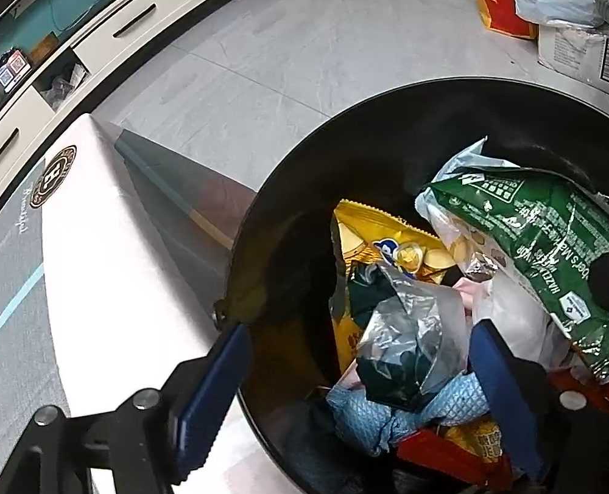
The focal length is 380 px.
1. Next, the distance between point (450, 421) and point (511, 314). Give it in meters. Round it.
0.06 m.
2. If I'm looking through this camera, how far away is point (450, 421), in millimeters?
152 mm.
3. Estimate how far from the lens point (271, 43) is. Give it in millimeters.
1172 mm.
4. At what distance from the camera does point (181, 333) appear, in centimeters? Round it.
18 cm.
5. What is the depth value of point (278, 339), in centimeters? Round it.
19 cm.
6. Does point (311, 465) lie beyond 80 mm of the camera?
Yes.
